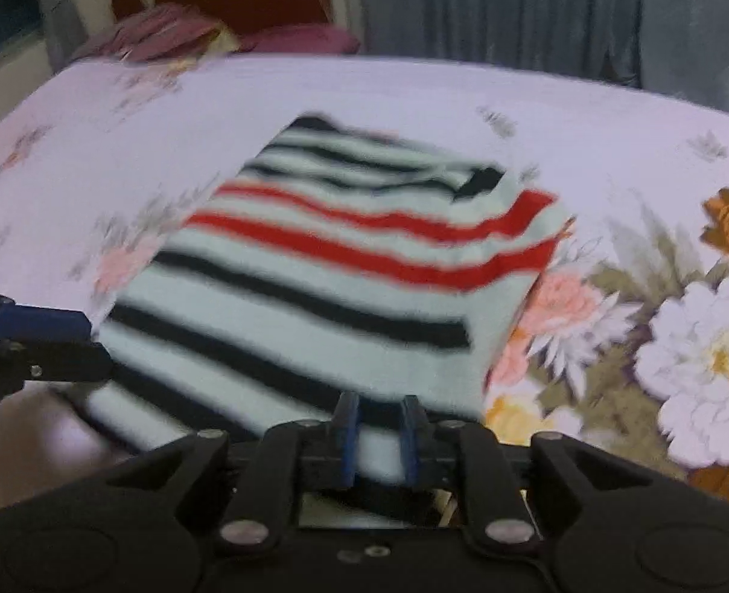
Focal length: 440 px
From the viewpoint of this photo, the spot at (672, 450) is 7 inches away.
The spot at (112, 449) is more remote from the camera than the spot at (548, 451) by 5 inches.
With the spot at (506, 208) set to zero depth, the spot at (605, 144) sits at 3 inches.
The distance from the camera to the spot at (478, 69) is 19 inches.
Looking through the camera, the spot at (674, 101) is about 16 inches away.
